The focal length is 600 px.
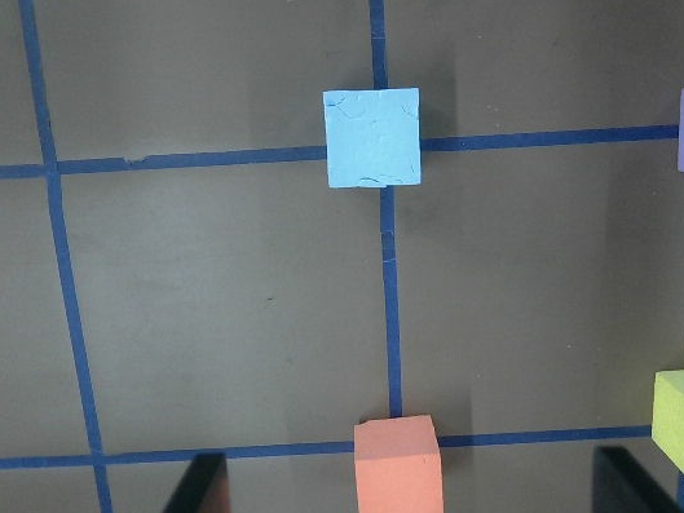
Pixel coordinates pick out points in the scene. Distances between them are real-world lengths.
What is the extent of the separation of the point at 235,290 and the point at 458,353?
177 mm

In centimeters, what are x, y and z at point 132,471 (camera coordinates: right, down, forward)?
(-16.9, 17.3, 49.2)

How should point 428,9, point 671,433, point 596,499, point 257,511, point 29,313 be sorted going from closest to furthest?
point 596,499 → point 428,9 → point 671,433 → point 29,313 → point 257,511

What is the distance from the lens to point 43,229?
451 millimetres

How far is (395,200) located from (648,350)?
229 millimetres

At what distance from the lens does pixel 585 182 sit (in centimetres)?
43.0

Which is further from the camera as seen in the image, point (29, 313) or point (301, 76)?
point (29, 313)

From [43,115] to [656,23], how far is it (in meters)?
0.43

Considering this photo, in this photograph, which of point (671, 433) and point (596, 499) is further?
point (671, 433)

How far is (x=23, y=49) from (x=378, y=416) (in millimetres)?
373

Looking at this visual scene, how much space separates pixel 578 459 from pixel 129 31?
0.47 meters

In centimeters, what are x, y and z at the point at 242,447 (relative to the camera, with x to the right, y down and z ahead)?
(-8.0, 15.3, 48.6)

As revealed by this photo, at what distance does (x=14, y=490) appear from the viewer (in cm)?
50.0

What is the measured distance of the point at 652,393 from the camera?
0.47 metres

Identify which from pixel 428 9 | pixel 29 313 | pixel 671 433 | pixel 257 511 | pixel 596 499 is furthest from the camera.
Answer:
pixel 257 511

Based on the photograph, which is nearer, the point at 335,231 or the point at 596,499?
the point at 596,499

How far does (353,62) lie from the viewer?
1.369 ft

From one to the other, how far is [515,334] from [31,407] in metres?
0.38

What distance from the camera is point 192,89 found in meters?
0.42

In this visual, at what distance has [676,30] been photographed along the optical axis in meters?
0.41

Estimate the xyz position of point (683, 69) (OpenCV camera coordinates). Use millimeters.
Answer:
(239, -131, 410)

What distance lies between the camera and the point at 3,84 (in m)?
0.43

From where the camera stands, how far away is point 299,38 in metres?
0.41
